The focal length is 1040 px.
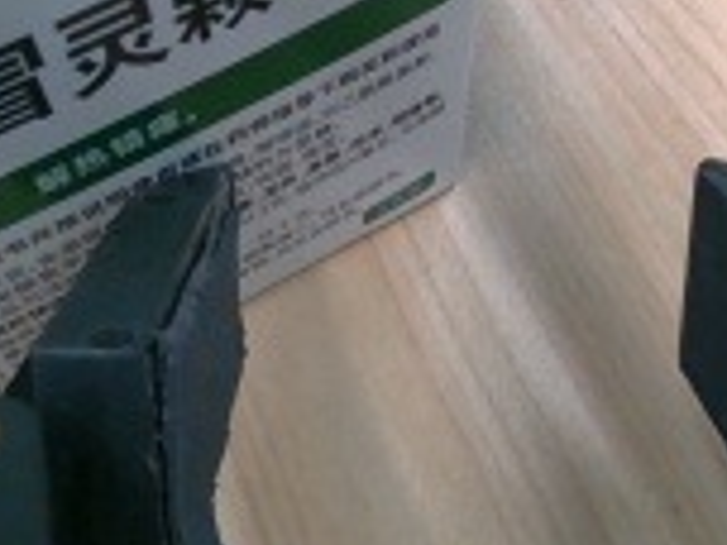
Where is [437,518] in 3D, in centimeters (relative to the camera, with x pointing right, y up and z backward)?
(0.8, -2.7, -12.0)

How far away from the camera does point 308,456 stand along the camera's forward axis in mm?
124

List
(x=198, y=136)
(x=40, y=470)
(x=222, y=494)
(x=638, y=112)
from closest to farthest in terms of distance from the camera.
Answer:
(x=40, y=470)
(x=198, y=136)
(x=222, y=494)
(x=638, y=112)

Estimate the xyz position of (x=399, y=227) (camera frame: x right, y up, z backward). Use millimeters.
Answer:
(5, 6, -136)

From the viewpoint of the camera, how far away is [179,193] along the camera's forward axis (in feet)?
0.276

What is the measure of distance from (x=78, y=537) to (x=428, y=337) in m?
0.069

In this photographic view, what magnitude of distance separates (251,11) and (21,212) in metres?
0.026

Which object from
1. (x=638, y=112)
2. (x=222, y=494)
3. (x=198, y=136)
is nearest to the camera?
(x=198, y=136)

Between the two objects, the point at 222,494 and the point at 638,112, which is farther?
the point at 638,112

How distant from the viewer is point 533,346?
0.422ft

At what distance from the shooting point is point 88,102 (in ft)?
0.275

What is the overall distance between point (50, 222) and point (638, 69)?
0.302 feet

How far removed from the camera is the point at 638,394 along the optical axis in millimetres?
126

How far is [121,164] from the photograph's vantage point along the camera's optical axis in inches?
3.22

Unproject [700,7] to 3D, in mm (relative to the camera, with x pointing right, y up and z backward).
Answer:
(50, 39, -151)

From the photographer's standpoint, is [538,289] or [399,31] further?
[538,289]

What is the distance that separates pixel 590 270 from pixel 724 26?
46 mm

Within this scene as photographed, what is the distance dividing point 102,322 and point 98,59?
25 millimetres

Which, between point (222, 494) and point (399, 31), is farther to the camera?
point (222, 494)

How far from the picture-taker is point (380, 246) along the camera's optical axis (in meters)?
0.135

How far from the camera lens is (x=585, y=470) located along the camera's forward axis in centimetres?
12.2

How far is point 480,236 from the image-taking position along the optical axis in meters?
0.135
